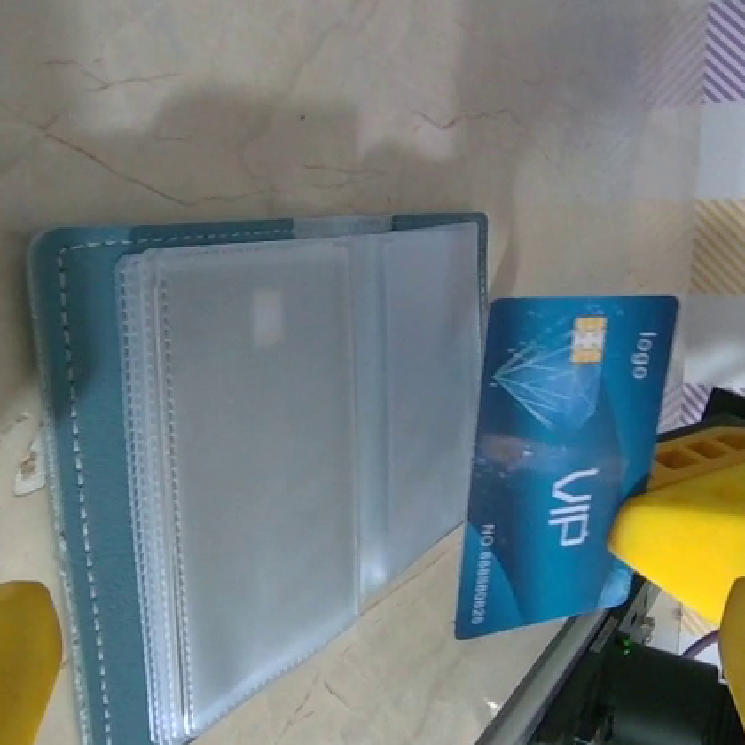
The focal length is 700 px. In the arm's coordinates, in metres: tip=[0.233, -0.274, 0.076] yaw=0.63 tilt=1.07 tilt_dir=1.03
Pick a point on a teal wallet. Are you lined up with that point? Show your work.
Teal wallet: pixel (250, 478)
Where the gripper would land if lowered vertically: (132, 546)
Offset right in the picture: about 0.026 m
Offset up in the picture: about 0.006 m
Picture right, in the arm's axes = (cos(yaw), sin(yaw)) = (cos(0.63), sin(0.63)) = (0.808, 0.589)
Picture up, in the arm's axes = (-sin(yaw), cos(yaw)) = (-0.589, 0.808)
Move = offset right * picture right + offset up * picture up = 0.026 * (0.808, 0.589) + 0.006 * (-0.589, 0.808) = (0.017, 0.020) m
Goal = tip + move = (0.233, -0.274) + (0.017, 0.020) = (0.250, -0.254) m
Length of the move = sqrt(0.017^2 + 0.020^2) = 0.026 m
Lined up (within 0.02 m)? 0.026 >= 0.02, so no
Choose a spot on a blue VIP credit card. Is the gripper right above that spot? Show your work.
Blue VIP credit card: pixel (570, 460)
Where the gripper would land if lowered vertically: (132, 546)
Offset right in the picture: about 0.083 m
Offset up in the picture: about 0.002 m
Picture right, in the arm's axes = (cos(yaw), sin(yaw)) = (cos(0.63), sin(0.63)) = (0.808, 0.589)
Picture up, in the arm's axes = (-sin(yaw), cos(yaw)) = (-0.589, 0.808)
Move = offset right * picture right + offset up * picture up = 0.083 * (0.808, 0.589) + 0.002 * (-0.589, 0.808) = (0.066, 0.051) m
Goal = tip + move = (0.233, -0.274) + (0.066, 0.051) = (0.299, -0.223) m
Length of the move = sqrt(0.066^2 + 0.051^2) = 0.083 m
Lined up (within 0.02 m)? 0.083 >= 0.02, so no
